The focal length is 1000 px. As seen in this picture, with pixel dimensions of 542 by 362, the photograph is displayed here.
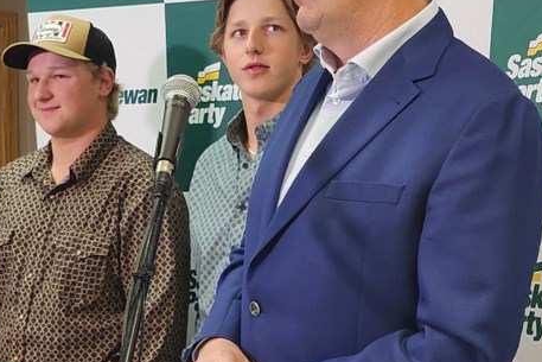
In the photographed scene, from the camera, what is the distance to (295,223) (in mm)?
1446

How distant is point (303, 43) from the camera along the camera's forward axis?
2.65 metres

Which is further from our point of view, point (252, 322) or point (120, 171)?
point (120, 171)

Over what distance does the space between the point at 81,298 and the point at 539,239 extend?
1423 millimetres

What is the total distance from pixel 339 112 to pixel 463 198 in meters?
0.36

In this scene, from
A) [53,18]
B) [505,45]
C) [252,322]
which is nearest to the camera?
[252,322]

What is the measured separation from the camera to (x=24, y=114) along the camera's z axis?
4739 millimetres

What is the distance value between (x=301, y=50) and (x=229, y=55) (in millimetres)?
192

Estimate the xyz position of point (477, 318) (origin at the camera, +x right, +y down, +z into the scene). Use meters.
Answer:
(0.27, 0.18, 1.26)

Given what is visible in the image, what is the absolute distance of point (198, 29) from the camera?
10.2 ft

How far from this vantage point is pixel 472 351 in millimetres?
1270

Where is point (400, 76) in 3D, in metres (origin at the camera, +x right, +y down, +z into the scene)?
(0.19, -0.15, 1.47)

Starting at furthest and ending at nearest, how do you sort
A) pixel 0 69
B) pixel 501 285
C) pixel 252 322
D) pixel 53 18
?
pixel 0 69, pixel 53 18, pixel 252 322, pixel 501 285

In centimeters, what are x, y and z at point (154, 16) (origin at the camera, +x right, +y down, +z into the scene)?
(-37, -52, 322)

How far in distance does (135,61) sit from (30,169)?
2.20 feet

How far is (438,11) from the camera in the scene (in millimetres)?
1546

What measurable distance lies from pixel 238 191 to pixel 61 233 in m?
0.46

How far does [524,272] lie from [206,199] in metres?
1.45

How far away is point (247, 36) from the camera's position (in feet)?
8.61

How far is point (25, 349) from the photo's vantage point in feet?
8.34

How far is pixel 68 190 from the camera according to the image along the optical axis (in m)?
2.63

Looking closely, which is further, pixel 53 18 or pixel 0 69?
pixel 0 69

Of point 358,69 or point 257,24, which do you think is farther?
point 257,24
